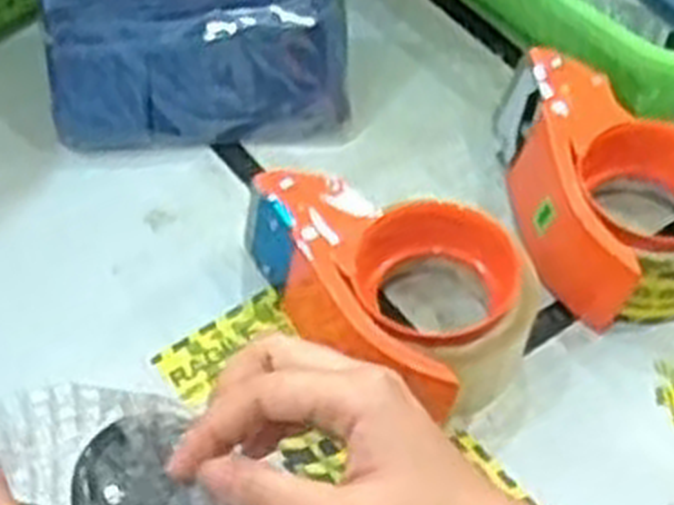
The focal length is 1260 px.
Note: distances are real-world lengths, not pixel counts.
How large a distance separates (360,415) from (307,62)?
1.032 ft

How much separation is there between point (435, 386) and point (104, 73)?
0.257m

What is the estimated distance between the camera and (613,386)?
64.3cm

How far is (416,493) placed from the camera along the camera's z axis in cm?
44.2

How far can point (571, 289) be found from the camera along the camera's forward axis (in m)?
0.661

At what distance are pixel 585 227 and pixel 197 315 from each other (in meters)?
0.201

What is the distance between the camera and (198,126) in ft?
2.321

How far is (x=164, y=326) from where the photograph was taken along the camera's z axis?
65.5cm

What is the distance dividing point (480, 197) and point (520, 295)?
10.6 cm

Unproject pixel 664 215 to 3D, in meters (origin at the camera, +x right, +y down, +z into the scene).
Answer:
(0.177, -0.020, 0.712)

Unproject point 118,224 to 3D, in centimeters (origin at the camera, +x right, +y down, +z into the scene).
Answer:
(-12.0, -1.6, 68.8)

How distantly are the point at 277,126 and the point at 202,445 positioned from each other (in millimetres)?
305

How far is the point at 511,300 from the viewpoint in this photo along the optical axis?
24.16 inches

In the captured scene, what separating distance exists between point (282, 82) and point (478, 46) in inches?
5.31

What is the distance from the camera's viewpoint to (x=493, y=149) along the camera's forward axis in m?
0.722

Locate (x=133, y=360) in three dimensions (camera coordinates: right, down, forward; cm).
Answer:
(-10.5, 5.6, 64.3)

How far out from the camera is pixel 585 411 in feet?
2.076

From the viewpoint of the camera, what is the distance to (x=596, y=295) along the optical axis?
649 millimetres
